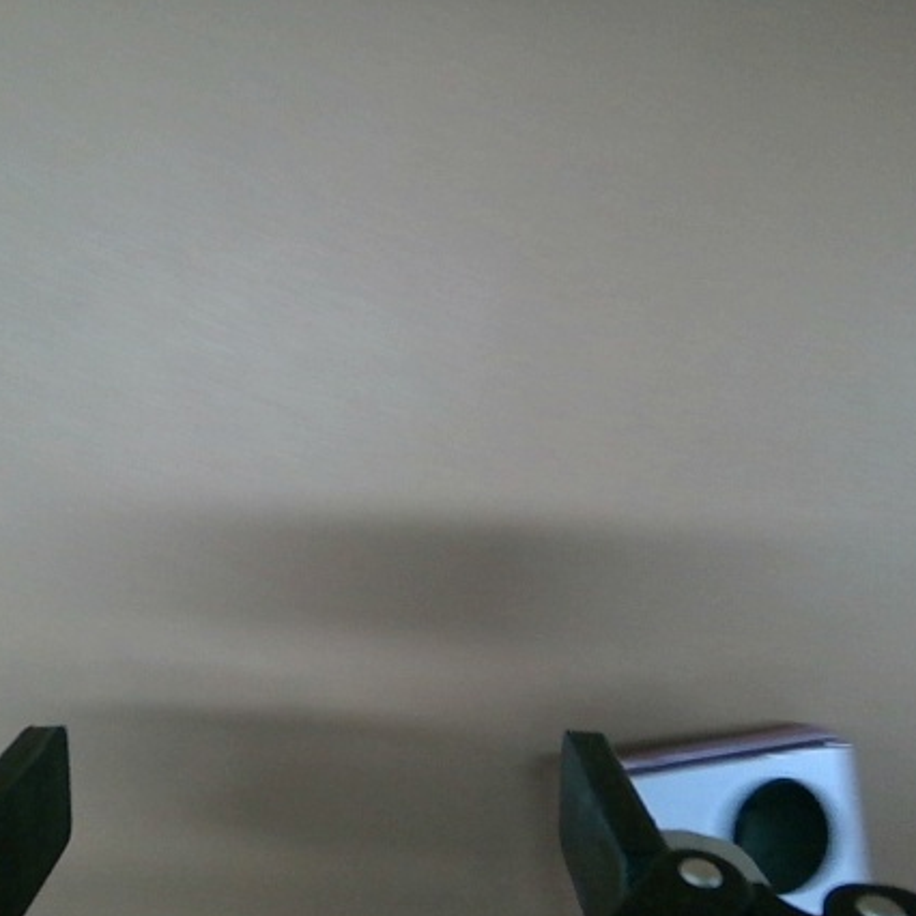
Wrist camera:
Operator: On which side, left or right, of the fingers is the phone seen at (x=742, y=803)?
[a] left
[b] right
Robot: b
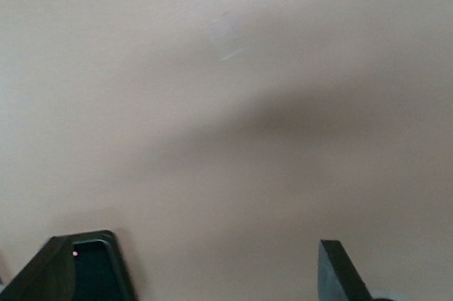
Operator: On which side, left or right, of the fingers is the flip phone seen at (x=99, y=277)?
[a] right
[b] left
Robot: b
